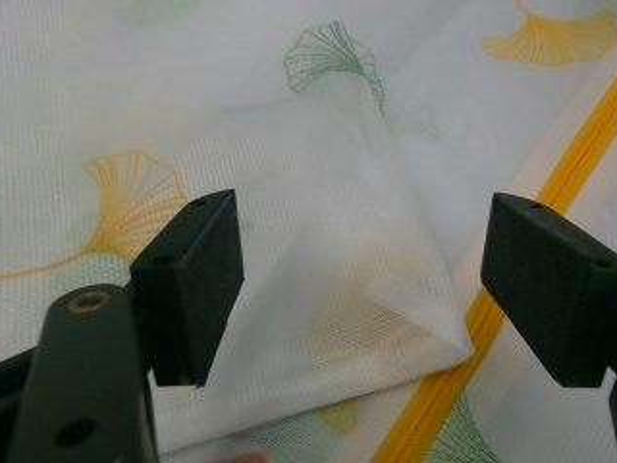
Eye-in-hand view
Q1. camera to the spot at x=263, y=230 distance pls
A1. Around 13.4 centimeters.

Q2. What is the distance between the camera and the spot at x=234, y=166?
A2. Close to 14.3 centimeters.

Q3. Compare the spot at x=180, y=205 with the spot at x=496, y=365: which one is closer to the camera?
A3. Closer: the spot at x=496, y=365

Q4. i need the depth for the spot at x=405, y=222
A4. The spot at x=405, y=222 sits about 13.4 centimeters away.

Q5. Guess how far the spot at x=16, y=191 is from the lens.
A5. Depth: 14.8 centimeters.

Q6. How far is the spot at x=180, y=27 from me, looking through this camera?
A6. About 17.7 centimeters.

